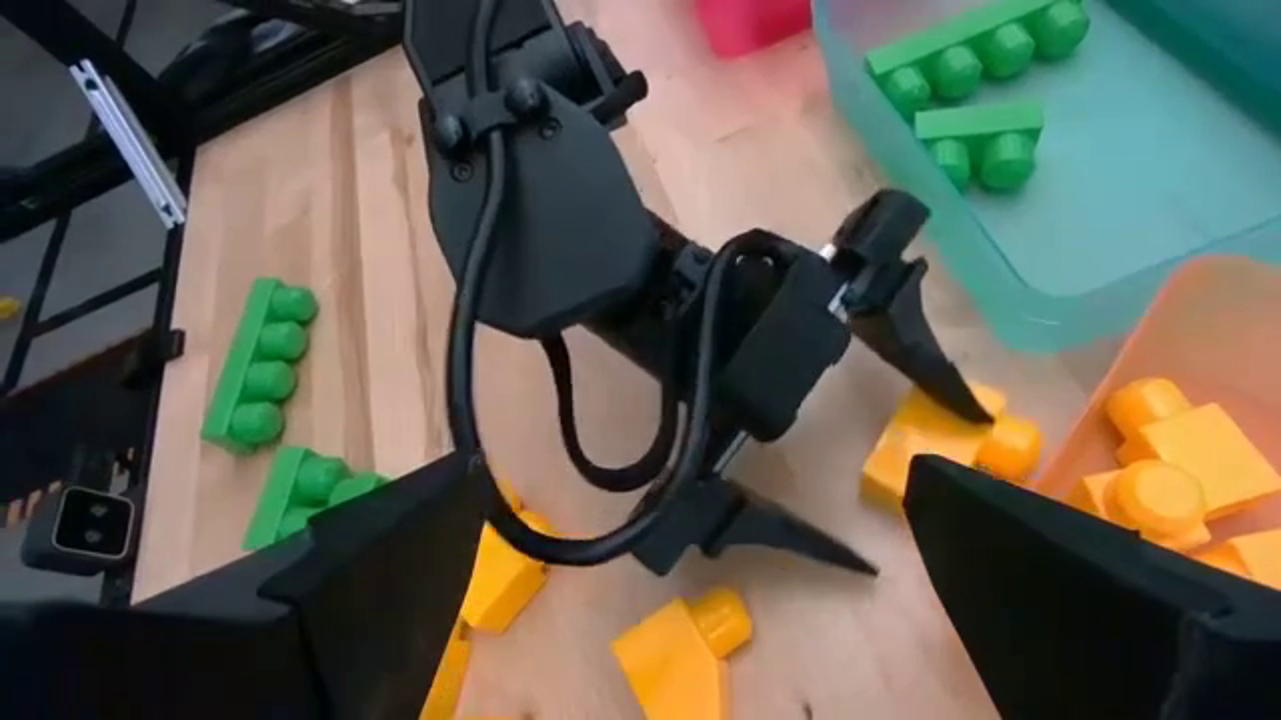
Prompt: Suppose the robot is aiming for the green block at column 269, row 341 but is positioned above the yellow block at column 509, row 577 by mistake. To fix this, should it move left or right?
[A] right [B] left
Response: [B] left

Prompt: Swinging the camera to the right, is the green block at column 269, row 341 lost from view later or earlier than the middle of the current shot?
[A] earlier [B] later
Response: [A] earlier

